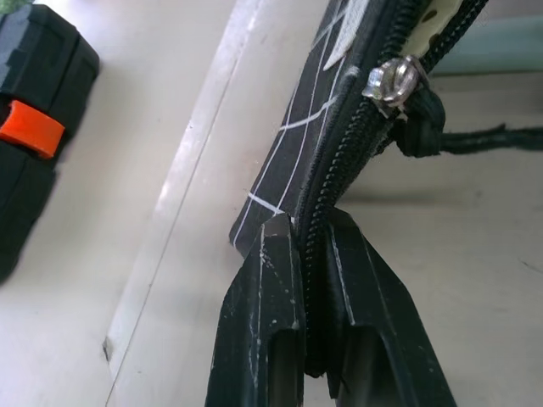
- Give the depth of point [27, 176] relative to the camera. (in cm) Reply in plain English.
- From the look of it, point [27, 176] is 26.7 centimetres from the camera.
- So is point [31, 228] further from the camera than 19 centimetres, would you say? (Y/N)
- Y
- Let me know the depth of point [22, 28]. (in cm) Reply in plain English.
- The scene depth at point [22, 28] is 29.3 centimetres.
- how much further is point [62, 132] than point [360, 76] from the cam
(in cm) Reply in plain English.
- From the camera, point [62, 132] is more distant than point [360, 76] by 22.0 centimetres.
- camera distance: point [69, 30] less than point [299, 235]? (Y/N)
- N
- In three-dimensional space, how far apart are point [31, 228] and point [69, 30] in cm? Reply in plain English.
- Point [31, 228] and point [69, 30] are 18.7 centimetres apart.
